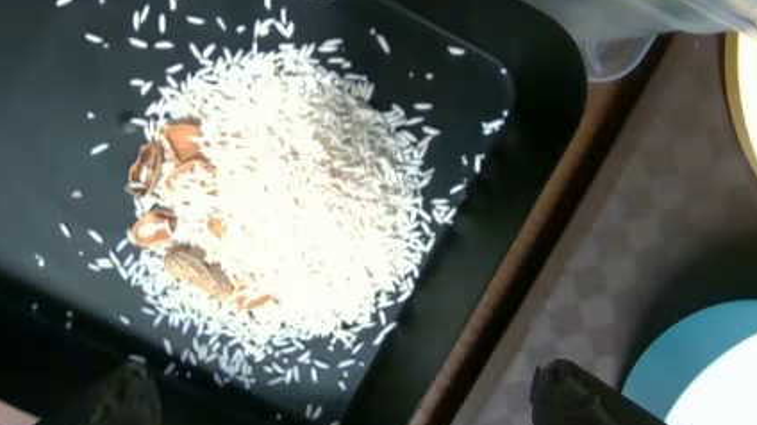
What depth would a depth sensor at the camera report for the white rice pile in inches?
8.3 inches.
